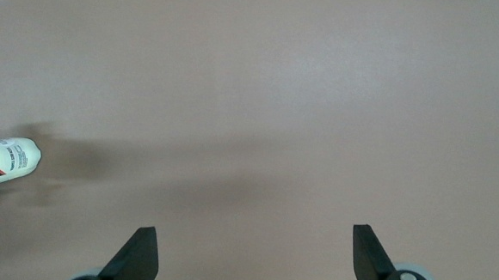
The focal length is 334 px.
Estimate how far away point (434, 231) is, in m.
0.616
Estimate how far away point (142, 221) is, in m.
0.628
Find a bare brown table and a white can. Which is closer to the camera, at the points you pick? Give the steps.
Bare brown table: pixel (284, 58), depth: about 61.1 cm
White can: pixel (17, 159), depth: about 53.9 cm
Compare the depths: 53.9 < 61.1
Closer: white can
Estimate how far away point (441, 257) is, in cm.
61.7
